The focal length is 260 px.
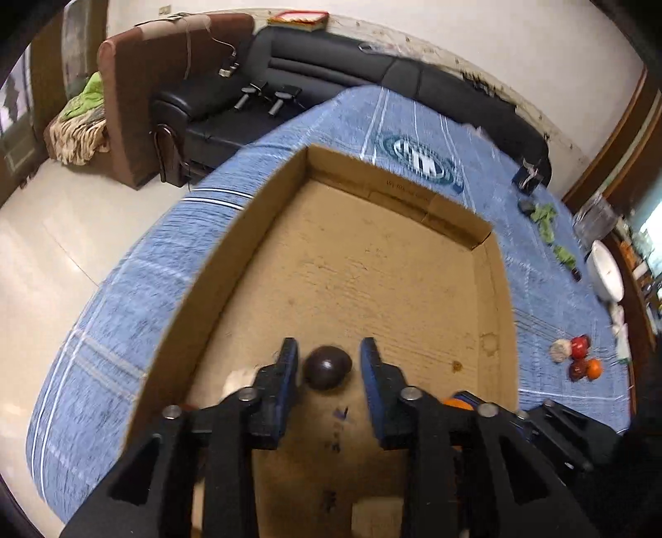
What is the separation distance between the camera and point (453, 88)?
876 mm

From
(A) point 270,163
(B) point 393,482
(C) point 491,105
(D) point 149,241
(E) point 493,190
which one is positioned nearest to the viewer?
(B) point 393,482

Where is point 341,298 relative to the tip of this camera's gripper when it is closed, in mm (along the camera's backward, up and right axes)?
(-40, 21, 8)

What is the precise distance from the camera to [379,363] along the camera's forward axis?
100 millimetres

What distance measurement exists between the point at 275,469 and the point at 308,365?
6.3 cm

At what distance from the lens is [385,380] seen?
0.09m

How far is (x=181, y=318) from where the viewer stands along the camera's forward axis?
10.8 centimetres

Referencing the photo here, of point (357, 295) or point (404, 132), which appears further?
point (404, 132)

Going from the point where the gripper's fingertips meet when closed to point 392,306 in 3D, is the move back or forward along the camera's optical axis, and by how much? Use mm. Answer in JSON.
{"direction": "forward", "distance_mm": 47}

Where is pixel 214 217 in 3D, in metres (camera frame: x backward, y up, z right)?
(-0.175, 0.046, -0.088)

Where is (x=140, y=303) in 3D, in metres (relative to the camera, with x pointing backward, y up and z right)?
(-0.127, -0.015, -0.119)

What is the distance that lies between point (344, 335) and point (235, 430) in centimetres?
10.3

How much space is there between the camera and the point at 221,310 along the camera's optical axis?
144 millimetres

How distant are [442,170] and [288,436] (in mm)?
383

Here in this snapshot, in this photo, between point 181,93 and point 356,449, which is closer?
point 356,449

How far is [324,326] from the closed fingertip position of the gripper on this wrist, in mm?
27

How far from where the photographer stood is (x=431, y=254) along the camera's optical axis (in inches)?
8.65

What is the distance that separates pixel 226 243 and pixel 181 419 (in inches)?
3.91

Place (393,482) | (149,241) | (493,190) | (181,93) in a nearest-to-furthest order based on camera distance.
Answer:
(393,482) < (149,241) < (493,190) < (181,93)

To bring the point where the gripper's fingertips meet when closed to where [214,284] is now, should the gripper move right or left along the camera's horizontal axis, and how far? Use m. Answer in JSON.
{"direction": "left", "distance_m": 0.065}

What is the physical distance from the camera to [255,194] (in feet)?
0.51

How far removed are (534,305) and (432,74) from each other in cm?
124.5

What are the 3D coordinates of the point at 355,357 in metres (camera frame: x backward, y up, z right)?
(-0.151, -0.048, 0.016)

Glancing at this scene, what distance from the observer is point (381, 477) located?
0.368 feet

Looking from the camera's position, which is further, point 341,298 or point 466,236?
point 466,236

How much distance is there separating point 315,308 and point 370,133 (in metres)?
0.29

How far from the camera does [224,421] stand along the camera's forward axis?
64 mm
